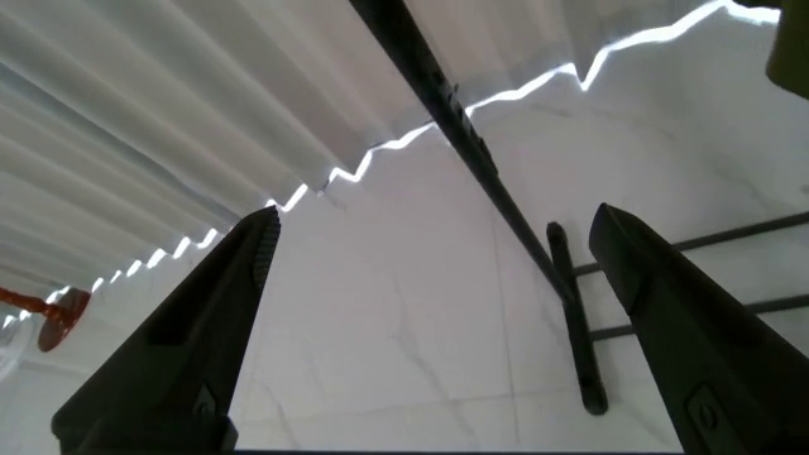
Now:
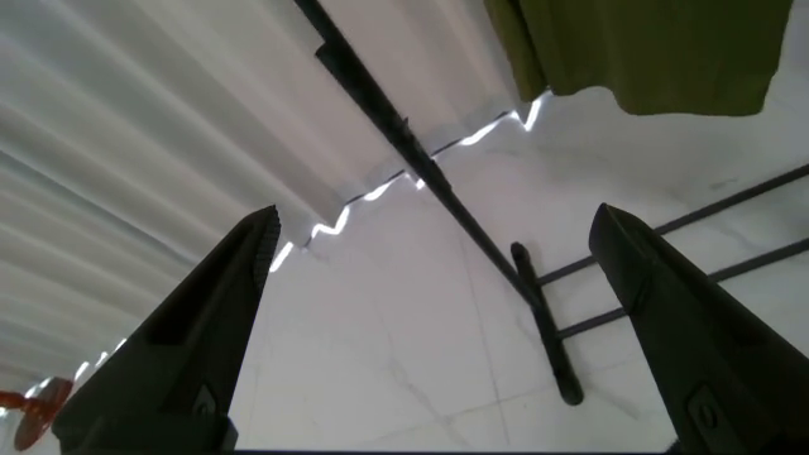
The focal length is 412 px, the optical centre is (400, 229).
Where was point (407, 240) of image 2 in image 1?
[432, 200]
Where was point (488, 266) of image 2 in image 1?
[519, 243]
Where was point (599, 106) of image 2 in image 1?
[674, 67]
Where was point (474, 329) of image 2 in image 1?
[495, 312]
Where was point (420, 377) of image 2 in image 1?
[431, 353]
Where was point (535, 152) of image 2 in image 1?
[589, 115]
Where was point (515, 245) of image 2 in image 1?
[552, 225]
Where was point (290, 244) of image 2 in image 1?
[304, 186]
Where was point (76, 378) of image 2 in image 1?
[93, 291]
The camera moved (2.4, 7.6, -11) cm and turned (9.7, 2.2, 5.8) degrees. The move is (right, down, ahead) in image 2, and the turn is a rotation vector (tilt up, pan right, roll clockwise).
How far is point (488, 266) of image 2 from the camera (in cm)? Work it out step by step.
Match in image 1: (519, 243)
Lens distortion: small
With the camera's turn undone = (519, 243) rotated by (-9.7, -2.2, -5.8) degrees = (508, 302)
Disparity in y = 302 − 266 = 36 px
Pixels from centre = 302 − 229 = 73 px
Depth = (focal length × move down − pixels from centre × move ahead) / disparity = (412 × 7.6 − 73 × (-11)) / 36 = (3131.2 − (-803)) / 36 = 3934.2 / 36 = 109.3 cm
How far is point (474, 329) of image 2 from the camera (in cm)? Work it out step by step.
Match in image 1: (495, 312)
Lens distortion: small
With the camera's turn undone = (495, 312) rotated by (-9.7, -2.2, -5.8) degrees = (494, 377)
Disparity in y = 377 − 329 = 48 px
Pixels from centre = 377 − 229 = 148 px
Depth = (focal length × move down − pixels from centre × move ahead) / disparity = (412 × 7.6 − 148 × (-11)) / 48 = (3131.2 − (-1628)) / 48 = 4759.2 / 48 = 99.1 cm
